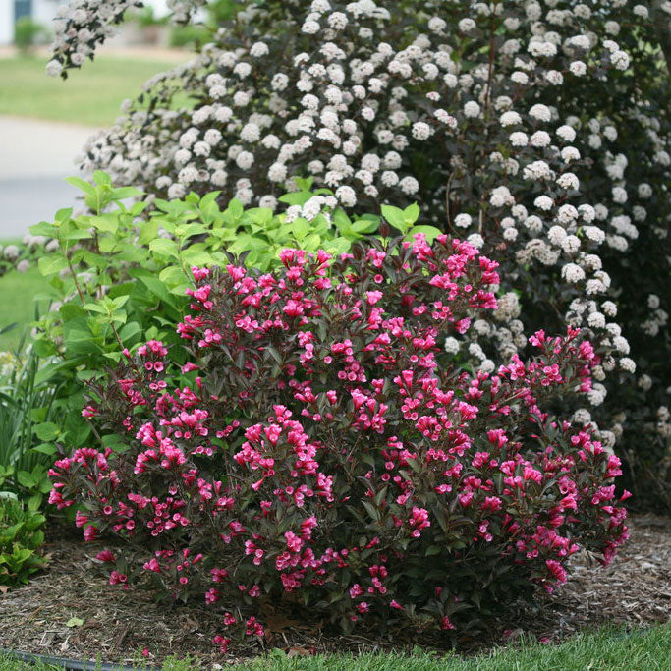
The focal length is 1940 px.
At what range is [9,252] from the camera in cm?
912

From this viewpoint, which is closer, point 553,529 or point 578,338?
point 553,529

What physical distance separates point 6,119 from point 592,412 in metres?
46.7

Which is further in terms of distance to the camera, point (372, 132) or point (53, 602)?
point (372, 132)

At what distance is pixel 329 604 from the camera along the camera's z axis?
5852 millimetres

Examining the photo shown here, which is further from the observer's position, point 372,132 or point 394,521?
point 372,132

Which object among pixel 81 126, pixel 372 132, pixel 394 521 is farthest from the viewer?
pixel 81 126

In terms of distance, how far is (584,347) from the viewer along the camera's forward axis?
6.26 meters

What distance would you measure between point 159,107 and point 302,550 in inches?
192

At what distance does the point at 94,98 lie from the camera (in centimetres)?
5853

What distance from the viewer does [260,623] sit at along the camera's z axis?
6.09 m

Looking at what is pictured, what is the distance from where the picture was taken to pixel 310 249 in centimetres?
692

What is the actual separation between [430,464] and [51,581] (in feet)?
5.87

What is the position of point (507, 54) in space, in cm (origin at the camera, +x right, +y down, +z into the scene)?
(79, -130, 895)

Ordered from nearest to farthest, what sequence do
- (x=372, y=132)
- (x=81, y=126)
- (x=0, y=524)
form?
(x=0, y=524) < (x=372, y=132) < (x=81, y=126)

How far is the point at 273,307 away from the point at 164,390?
53 centimetres

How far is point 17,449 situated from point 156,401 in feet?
4.81

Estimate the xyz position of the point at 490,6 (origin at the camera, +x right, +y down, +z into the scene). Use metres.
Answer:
(0.73, -1.55, 9.13)

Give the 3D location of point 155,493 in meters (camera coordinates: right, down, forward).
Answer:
(-0.56, 0.50, 6.08)

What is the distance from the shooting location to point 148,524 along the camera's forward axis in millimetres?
5973

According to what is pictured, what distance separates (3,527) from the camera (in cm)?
683

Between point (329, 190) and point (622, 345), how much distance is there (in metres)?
1.39

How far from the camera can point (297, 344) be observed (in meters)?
6.19
